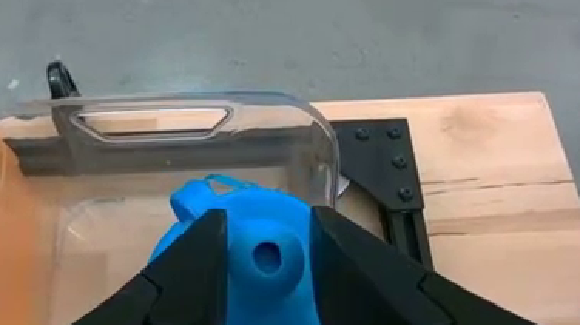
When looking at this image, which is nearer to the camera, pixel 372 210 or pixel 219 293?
pixel 219 293

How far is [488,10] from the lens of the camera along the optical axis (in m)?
1.543

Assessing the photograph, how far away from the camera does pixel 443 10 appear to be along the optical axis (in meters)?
1.523

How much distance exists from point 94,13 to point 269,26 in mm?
503

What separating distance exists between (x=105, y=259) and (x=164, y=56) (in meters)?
1.144

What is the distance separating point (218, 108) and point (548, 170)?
234 mm

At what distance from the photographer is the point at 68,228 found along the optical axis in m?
0.298

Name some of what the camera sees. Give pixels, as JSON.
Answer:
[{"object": "clear bin", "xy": [141, 123]}]

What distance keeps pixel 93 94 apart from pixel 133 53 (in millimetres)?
163

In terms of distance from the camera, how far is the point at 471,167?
348mm

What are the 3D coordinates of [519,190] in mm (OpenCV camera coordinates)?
(147, 18, 344)

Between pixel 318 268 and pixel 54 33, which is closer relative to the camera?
pixel 318 268

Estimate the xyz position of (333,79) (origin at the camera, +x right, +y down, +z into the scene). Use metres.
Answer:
(0.116, -0.228, 1.392)

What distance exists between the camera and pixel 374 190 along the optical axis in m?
0.309

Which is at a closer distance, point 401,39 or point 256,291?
point 256,291

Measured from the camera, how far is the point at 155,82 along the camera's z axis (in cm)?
132.2

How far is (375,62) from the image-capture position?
1427 mm

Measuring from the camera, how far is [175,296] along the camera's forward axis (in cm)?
6.7
